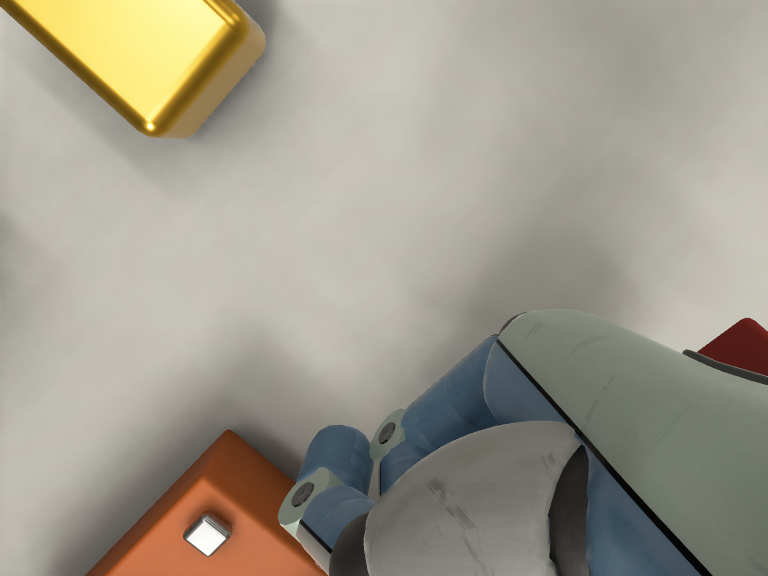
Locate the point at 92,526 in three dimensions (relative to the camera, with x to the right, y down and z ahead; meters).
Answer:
(-0.113, 0.092, 0.234)

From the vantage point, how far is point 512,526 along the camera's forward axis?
0.238ft

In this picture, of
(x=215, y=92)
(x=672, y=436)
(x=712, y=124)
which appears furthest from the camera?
(x=712, y=124)

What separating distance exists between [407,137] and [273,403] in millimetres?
107

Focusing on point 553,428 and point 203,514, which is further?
point 203,514

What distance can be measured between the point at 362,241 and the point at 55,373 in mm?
122

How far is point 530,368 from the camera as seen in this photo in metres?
0.097

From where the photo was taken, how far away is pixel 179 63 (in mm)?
163

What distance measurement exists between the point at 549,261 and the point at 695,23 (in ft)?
0.289

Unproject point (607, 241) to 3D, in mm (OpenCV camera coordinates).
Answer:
(78, -16, 210)

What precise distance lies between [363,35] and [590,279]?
0.113 metres

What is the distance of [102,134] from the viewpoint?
0.201 m

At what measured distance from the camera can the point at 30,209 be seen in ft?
0.676

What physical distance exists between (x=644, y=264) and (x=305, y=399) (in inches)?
5.13

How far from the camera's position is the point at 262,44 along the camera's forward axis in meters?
0.185

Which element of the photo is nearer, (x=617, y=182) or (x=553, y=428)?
(x=553, y=428)

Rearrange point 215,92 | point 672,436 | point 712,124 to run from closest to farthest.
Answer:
point 672,436
point 215,92
point 712,124

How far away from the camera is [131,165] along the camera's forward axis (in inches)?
7.99

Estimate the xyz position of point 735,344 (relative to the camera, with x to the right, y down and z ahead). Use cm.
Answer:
(7.7, 1.2, 13.3)

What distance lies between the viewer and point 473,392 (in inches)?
4.79

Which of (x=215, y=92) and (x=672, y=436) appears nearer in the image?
(x=672, y=436)

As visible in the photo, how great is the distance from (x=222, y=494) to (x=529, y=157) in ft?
0.488

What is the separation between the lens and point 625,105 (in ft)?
0.655
